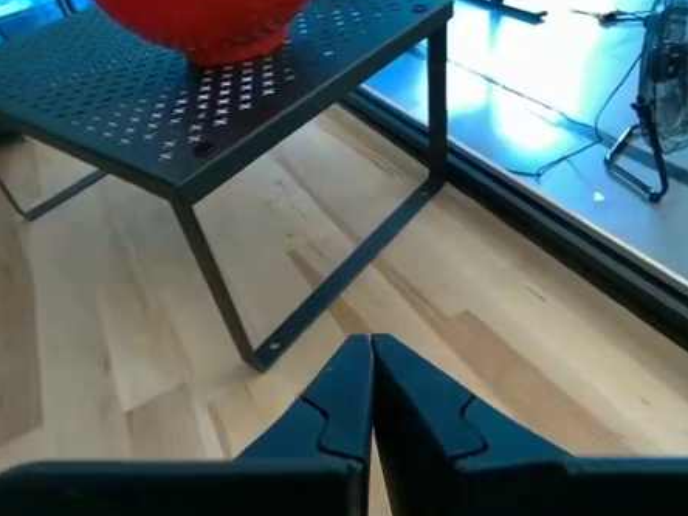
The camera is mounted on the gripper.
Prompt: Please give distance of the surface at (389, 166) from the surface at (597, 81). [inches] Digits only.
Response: 85.4

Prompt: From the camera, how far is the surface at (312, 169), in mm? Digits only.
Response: 444

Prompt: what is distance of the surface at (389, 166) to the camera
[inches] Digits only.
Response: 17.0

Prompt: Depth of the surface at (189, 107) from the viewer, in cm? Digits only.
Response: 24.7

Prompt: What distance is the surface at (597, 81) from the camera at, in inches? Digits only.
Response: 86.6

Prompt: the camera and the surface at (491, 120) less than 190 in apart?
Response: Yes

